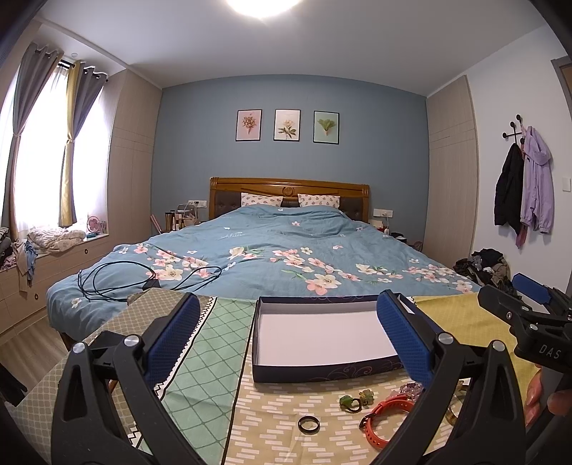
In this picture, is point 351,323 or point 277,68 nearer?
point 351,323

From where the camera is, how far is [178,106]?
2338 millimetres

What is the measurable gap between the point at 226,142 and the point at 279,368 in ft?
8.535

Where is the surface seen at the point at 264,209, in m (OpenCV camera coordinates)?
(-0.235, -0.209, 2.132)

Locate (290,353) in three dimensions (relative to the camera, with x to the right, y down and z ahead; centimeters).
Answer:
(0.3, 17.7, 28.4)

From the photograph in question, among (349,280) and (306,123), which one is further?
(306,123)

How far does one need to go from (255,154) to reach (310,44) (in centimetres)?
140.5

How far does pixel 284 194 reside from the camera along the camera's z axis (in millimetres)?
2365

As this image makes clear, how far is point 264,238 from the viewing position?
3.725 feet

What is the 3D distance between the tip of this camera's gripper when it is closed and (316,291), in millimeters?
522

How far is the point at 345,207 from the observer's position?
91.32 inches

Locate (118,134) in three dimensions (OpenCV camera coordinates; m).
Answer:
(-1.864, -1.055, 1.701)

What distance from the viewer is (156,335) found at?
68mm

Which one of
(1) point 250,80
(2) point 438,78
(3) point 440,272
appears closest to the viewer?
(3) point 440,272

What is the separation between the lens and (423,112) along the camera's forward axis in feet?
7.286

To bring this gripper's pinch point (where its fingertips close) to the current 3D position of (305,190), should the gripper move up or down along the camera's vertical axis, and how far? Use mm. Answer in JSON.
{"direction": "up", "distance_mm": 470}

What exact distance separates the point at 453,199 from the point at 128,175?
3.674 m

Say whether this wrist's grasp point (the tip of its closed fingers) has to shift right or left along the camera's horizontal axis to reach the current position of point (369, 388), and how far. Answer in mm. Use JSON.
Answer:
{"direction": "right", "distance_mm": 102}

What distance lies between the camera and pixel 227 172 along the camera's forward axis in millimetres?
2461

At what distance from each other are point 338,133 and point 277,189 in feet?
3.207

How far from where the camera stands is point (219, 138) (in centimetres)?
240.1

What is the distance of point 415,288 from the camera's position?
27.01 inches

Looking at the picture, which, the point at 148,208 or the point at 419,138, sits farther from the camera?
the point at 148,208

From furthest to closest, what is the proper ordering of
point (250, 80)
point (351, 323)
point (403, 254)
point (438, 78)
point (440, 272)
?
point (250, 80) → point (438, 78) → point (403, 254) → point (440, 272) → point (351, 323)

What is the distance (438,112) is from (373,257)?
7.516ft

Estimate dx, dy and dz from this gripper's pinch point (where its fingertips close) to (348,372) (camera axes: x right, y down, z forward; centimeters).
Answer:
(7.6, 14.2, 9.7)

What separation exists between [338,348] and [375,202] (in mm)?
2415
